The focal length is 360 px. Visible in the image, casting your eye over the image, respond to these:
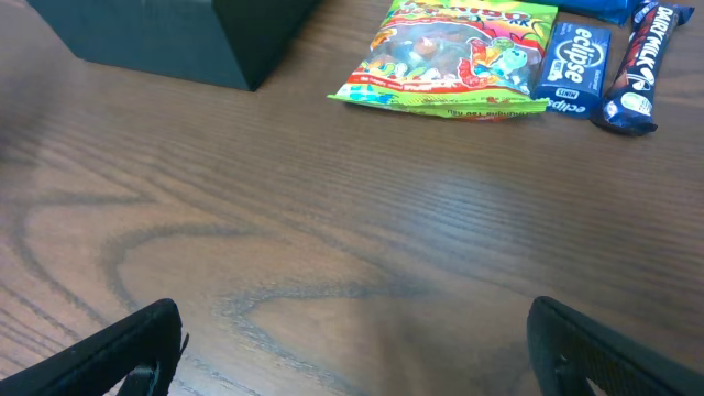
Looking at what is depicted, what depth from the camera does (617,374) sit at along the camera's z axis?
0.212 ft

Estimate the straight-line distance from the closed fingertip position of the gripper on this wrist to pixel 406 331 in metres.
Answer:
0.098

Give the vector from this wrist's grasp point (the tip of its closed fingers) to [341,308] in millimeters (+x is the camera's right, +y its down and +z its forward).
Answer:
(-4, 25, 97)

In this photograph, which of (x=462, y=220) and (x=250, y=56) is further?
(x=250, y=56)

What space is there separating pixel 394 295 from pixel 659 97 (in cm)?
23.4

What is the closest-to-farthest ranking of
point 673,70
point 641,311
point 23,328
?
point 641,311, point 23,328, point 673,70

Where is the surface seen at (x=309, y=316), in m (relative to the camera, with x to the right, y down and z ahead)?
(-0.021, 0.064, 0.191)

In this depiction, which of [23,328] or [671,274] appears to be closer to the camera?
[671,274]

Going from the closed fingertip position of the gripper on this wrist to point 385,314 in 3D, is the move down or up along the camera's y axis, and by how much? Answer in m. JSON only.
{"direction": "down", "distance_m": 0.027}

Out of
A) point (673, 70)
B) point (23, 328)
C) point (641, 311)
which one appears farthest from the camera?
point (673, 70)

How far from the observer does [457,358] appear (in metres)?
0.172

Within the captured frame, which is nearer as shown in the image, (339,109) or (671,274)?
(671,274)

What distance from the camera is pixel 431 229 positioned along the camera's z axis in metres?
0.211

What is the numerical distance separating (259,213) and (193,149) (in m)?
0.085

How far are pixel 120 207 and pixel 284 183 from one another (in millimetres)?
116

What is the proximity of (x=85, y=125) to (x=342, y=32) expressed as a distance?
235 mm

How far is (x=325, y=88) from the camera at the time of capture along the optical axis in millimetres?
288

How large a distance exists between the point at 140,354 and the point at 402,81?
22.6 cm

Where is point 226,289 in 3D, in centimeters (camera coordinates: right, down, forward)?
(-7.0, 5.4, 20.4)

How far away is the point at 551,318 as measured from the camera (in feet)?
0.277

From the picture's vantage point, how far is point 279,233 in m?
0.220

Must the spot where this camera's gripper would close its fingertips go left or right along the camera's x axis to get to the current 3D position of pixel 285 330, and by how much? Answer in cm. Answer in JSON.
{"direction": "left", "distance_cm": 3.3}

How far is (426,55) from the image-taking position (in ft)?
0.854

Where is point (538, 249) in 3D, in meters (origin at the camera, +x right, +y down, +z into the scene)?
(0.105, 0.029, 0.197)

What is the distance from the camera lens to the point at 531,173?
0.224 m

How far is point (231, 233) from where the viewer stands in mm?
224

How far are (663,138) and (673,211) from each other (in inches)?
2.25
